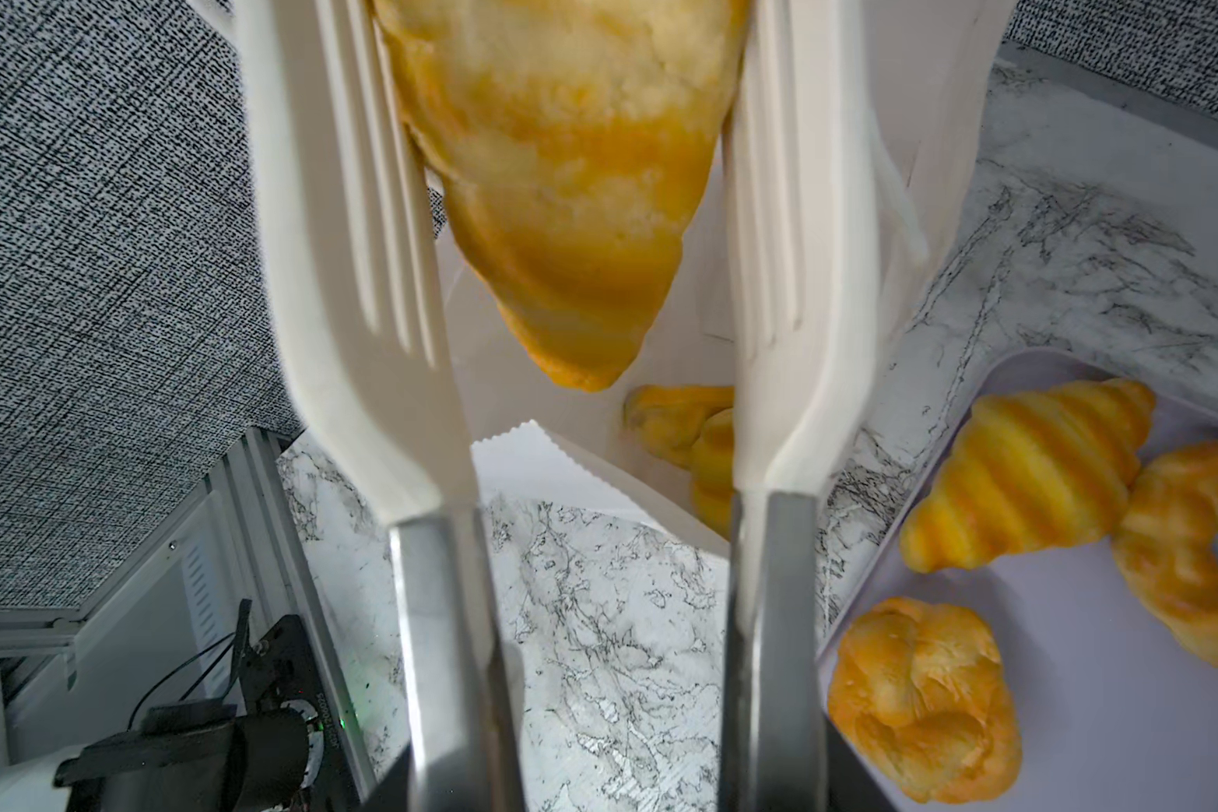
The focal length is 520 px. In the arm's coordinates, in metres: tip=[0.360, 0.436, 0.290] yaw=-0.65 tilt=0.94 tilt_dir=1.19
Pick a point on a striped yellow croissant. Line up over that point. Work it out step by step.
Striped yellow croissant: at (1034, 477)
Spot straight below the gripper: (625, 682)
Gap right in the picture: about 0.144 m
Gap up in the picture: about 0.074 m
Picture right, in the arm's axes = (cos(yaw), sin(yaw)) = (cos(-0.65), sin(-0.65)) = (0.796, -0.605)
Picture up, in the arm's axes = (-sin(yaw), cos(yaw)) = (0.605, 0.796)
Move = gap right * picture right + gap up * picture up = 0.144 * (0.796, -0.605) + 0.074 * (0.605, 0.796) = (0.159, -0.028) m
New position = tip + move = (0.360, 0.436) + (0.159, -0.028) = (0.519, 0.408) m
Distance to move = sqrt(0.159^2 + (-0.028)^2) = 0.161 m
Lined up before moving (within 0.02 m)? 0.161 >= 0.02, so no
